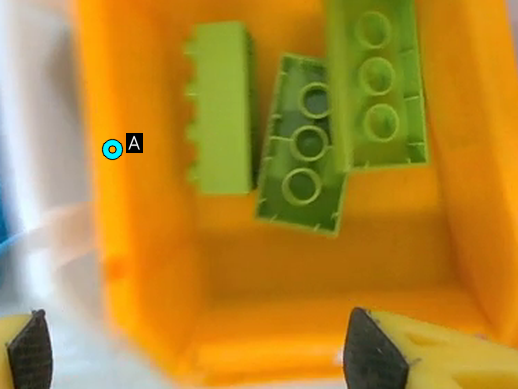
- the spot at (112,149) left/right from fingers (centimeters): 2.5 left
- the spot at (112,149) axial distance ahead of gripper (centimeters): 7.7
